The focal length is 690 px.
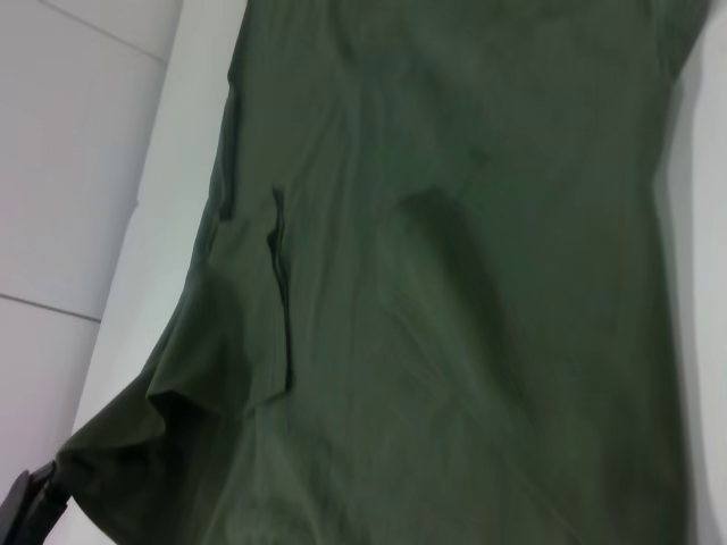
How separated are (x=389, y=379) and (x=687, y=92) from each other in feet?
0.64

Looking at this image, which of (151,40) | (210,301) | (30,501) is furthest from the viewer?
(151,40)

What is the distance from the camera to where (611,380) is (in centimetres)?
26.4

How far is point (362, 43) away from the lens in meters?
0.51

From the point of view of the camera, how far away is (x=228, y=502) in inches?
18.45

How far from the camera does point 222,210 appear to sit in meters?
0.63

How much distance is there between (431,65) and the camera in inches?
16.66

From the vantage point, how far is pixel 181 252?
719mm

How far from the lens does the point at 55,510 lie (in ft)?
1.57

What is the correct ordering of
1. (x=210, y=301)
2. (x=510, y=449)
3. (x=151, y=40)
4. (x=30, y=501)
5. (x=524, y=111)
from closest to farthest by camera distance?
(x=510, y=449), (x=524, y=111), (x=30, y=501), (x=210, y=301), (x=151, y=40)

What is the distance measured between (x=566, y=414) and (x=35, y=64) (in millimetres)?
882

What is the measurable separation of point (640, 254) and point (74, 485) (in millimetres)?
411

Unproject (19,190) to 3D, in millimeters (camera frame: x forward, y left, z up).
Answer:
(877, 441, 108)

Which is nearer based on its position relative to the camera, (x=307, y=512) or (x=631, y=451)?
(x=631, y=451)

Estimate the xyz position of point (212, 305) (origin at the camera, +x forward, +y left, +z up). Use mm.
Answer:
(571, 130, -25)

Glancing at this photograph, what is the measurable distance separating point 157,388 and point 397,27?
1.018ft

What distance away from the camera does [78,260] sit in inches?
36.13

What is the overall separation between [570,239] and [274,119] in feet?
1.23

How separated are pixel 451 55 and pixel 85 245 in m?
0.68

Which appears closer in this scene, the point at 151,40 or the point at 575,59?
the point at 575,59

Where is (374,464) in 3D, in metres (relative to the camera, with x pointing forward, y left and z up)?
(0.359, -0.002, -0.098)

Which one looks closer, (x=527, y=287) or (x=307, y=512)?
(x=527, y=287)

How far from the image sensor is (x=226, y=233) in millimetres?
599
